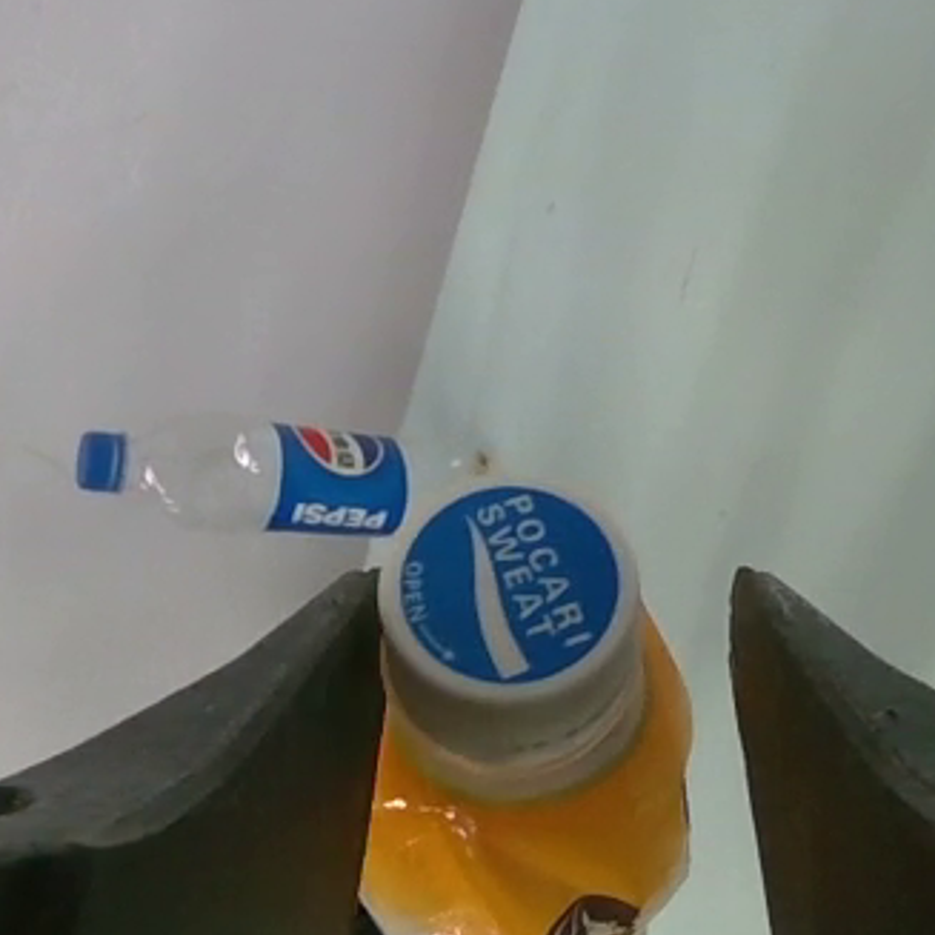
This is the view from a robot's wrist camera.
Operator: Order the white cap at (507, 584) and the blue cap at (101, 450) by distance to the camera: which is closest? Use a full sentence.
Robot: Comparing how far the white cap at (507, 584) and the blue cap at (101, 450) are from the camera, the nearer is the white cap.
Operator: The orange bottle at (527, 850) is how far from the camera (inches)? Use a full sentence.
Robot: The orange bottle at (527, 850) is at a depth of 5.8 inches.
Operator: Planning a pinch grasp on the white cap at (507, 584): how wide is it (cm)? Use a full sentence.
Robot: Edge to edge, the white cap at (507, 584) spans 2.9 centimetres.
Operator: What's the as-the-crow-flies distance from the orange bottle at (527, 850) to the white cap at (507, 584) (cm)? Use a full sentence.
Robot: Taking depth into account, the orange bottle at (527, 850) and the white cap at (507, 584) are 4.0 centimetres apart.
